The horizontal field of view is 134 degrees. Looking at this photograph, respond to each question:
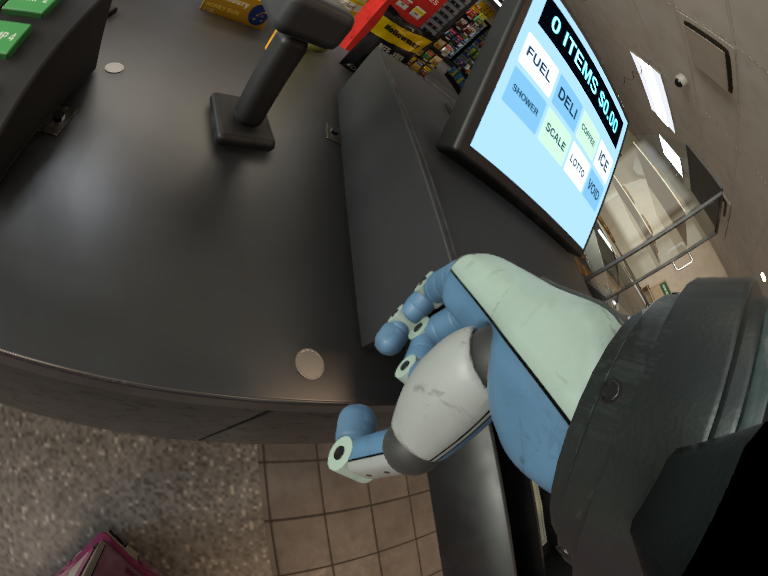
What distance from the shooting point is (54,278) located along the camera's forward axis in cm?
13.4

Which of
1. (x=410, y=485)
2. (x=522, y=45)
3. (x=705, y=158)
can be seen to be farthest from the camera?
(x=705, y=158)

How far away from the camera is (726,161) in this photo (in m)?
1.838

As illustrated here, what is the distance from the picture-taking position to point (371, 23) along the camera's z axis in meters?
2.092

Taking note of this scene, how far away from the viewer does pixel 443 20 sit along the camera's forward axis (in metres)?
2.885

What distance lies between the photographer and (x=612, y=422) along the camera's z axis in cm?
3.4

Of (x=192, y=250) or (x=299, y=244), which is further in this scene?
(x=299, y=244)

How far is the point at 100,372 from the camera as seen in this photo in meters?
0.137

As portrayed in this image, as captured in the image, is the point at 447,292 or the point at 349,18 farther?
the point at 349,18

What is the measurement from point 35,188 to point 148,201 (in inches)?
3.97

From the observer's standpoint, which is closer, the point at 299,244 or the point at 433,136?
the point at 299,244

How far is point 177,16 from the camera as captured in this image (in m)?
0.320

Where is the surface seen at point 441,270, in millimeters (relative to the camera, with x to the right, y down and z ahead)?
(23, -7, 133)

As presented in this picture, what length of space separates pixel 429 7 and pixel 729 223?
14.376ft

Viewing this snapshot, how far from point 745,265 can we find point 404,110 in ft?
17.192

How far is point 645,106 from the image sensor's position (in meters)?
3.273

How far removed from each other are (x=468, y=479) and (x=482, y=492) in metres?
0.015

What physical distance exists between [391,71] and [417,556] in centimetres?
156.9

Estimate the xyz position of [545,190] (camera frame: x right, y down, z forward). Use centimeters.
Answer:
(21.1, -12.7, 38.2)

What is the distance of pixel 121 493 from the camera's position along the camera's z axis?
585mm

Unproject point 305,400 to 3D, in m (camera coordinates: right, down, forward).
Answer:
(-0.056, 0.080, 0.222)

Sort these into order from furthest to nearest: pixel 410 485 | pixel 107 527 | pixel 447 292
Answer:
pixel 410 485 → pixel 107 527 → pixel 447 292

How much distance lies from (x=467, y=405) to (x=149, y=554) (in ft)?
3.589
